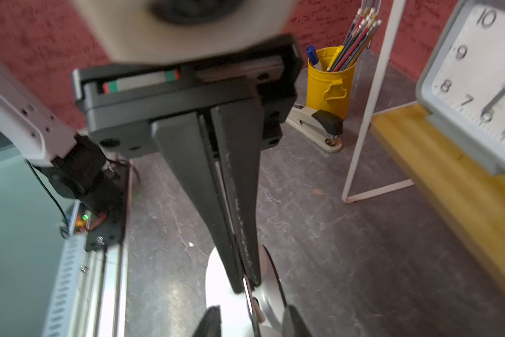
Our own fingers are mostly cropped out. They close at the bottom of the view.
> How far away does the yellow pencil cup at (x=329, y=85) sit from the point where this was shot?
42.8cm
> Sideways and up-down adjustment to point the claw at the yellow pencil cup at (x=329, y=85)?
15.0cm to the right and 7.0cm up
